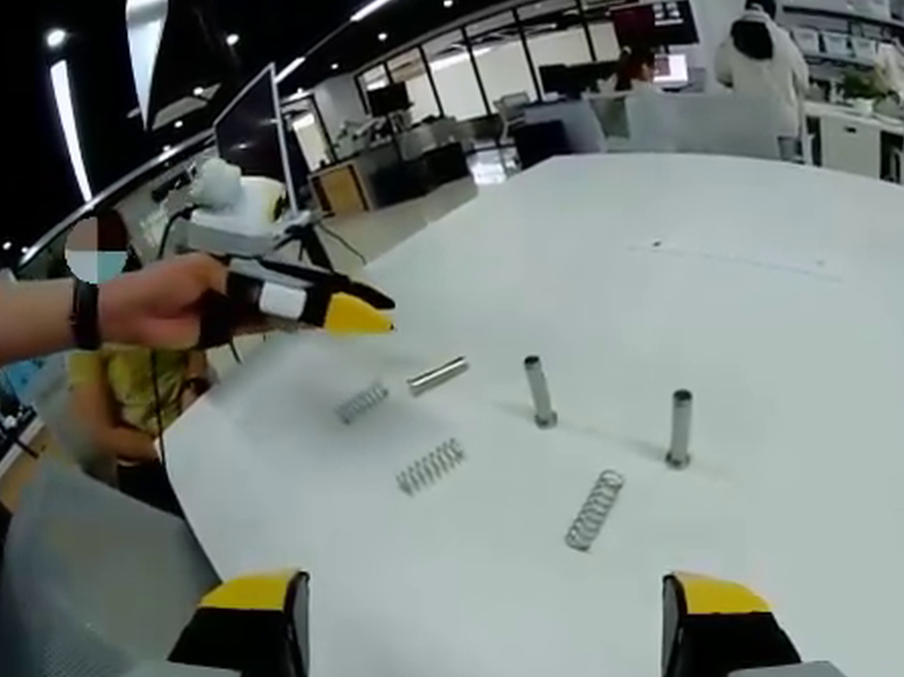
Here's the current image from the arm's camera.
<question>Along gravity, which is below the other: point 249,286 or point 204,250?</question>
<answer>Point 249,286 is lower.</answer>
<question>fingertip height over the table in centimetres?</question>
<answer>I'd estimate 10 centimeters.</answer>
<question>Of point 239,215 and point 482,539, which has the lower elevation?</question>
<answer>It's point 482,539.</answer>
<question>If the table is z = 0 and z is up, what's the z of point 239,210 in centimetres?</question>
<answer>Its height is 22 centimeters.</answer>
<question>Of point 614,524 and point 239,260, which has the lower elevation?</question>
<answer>It's point 614,524.</answer>
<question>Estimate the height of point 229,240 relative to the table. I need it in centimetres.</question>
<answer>It's 20 centimeters up.</answer>
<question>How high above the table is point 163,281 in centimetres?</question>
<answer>Its height is 20 centimeters.</answer>
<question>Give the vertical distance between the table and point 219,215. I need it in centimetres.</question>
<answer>Its height is 22 centimeters.</answer>
